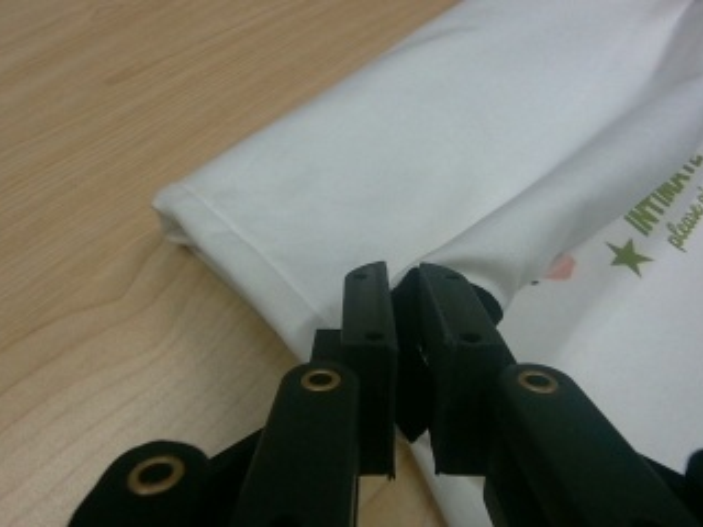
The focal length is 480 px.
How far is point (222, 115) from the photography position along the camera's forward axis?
22.6 cm

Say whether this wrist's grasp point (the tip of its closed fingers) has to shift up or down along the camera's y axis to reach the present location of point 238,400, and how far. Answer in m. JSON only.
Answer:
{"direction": "down", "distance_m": 0.036}

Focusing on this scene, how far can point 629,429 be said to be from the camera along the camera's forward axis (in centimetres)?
14.9

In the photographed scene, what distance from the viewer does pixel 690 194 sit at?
0.206m

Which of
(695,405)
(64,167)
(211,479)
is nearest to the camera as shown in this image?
(211,479)

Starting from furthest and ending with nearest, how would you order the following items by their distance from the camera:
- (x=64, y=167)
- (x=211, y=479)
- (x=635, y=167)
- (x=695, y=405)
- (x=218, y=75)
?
(x=218, y=75), (x=64, y=167), (x=635, y=167), (x=695, y=405), (x=211, y=479)

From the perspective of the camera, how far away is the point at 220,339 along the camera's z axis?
16.2cm

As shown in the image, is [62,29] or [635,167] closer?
[635,167]

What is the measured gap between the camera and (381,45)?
26.0cm

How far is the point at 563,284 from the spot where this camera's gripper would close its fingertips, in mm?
94

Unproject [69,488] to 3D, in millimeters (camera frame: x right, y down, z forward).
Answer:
(-81, 64, 135)

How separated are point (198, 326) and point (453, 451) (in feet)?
0.371

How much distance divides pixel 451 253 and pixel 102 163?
161mm

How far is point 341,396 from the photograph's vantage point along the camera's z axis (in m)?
0.066

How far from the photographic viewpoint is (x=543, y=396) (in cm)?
6.5

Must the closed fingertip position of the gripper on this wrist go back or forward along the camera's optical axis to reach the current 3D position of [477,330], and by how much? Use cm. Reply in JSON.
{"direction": "back", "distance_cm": 3.5}

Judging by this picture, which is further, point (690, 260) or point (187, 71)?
point (187, 71)

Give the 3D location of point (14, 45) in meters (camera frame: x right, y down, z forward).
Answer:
(-0.180, -0.117, 0.254)

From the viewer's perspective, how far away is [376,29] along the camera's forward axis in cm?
26.9

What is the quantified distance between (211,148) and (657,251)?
192mm

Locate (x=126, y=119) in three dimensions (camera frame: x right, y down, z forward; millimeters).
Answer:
(-105, -67, 222)

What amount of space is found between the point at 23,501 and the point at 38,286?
7.3 cm

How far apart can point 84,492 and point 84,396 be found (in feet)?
0.096

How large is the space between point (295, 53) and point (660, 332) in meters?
0.214

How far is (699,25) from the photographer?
0.831ft

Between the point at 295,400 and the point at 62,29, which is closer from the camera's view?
the point at 295,400

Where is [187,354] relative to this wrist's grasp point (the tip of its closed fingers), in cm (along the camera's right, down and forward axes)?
(-6.5, 2.3, 4.5)
